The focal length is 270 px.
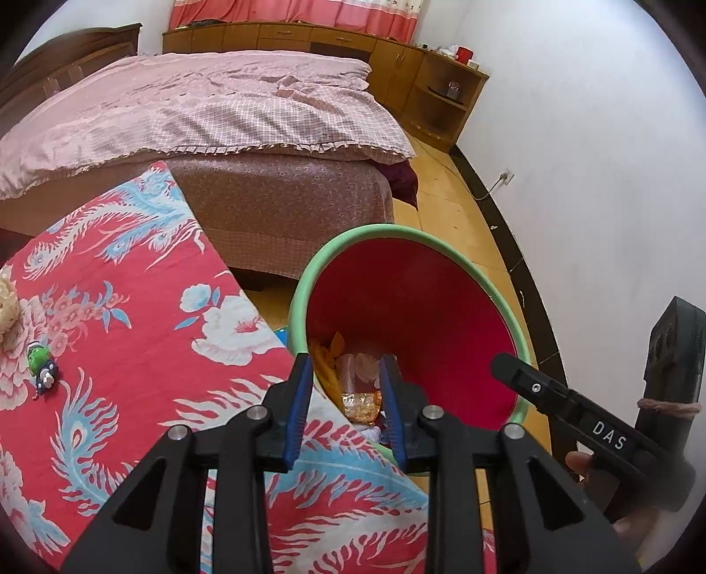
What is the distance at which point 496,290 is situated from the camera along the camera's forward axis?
282mm

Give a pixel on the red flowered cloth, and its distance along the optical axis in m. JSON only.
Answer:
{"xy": [132, 353], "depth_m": 0.134}

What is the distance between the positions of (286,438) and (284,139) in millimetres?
537

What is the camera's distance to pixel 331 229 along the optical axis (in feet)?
1.899

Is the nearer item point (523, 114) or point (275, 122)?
point (275, 122)

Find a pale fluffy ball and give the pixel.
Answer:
(6,304)

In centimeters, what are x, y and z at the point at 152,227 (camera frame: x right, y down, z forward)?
(-18.1, -5.9, 19.5)

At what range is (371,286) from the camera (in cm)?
33.5

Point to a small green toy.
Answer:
[42, 366]

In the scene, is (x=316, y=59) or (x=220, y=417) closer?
(x=220, y=417)

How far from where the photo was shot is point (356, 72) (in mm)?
1023

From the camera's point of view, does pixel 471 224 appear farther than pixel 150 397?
Yes

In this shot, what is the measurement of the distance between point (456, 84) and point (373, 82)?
813 millimetres

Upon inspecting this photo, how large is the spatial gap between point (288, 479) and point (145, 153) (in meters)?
0.651

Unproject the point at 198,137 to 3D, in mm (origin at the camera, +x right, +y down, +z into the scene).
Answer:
(-321, -329, 441)

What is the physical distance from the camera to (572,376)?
2.395 feet

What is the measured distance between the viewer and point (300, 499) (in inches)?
4.50

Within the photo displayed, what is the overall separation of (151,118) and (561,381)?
1.542 meters

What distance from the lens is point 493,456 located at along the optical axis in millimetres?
62

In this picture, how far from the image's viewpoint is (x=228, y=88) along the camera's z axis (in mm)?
613
